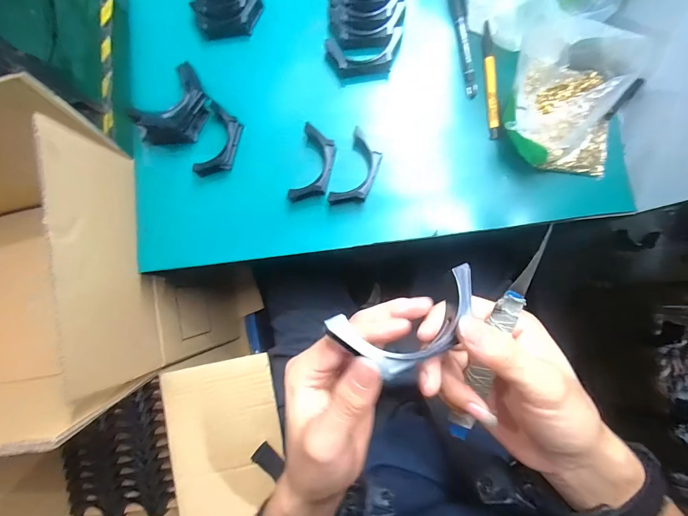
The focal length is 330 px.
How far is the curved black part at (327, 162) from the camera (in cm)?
39.5
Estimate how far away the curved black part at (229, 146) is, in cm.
40.6
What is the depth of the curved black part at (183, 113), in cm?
41.2
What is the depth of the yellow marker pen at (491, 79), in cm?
38.8
